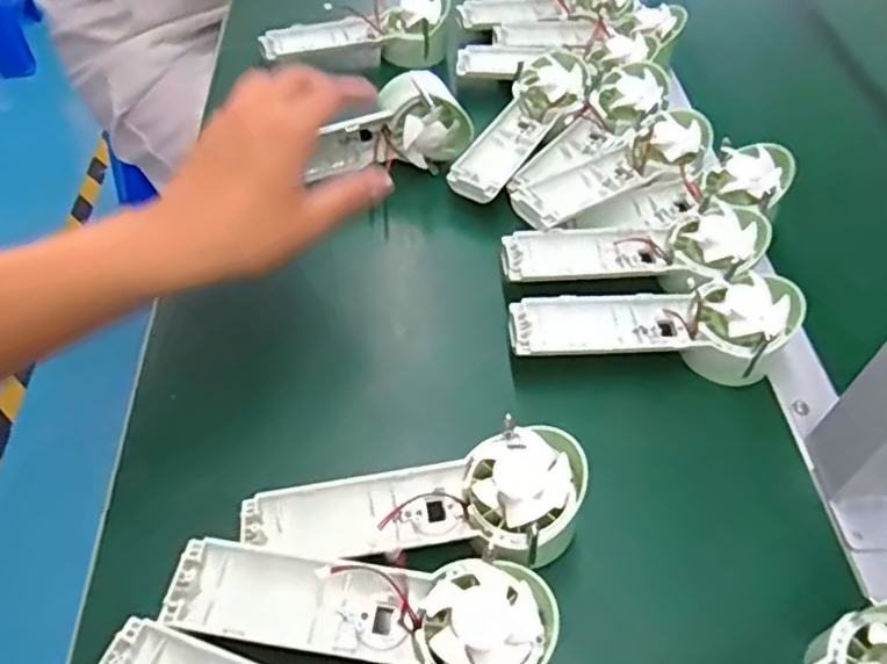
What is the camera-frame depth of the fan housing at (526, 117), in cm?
58.0
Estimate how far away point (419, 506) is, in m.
0.352
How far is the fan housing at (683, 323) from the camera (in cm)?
46.0
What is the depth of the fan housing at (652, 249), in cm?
49.1
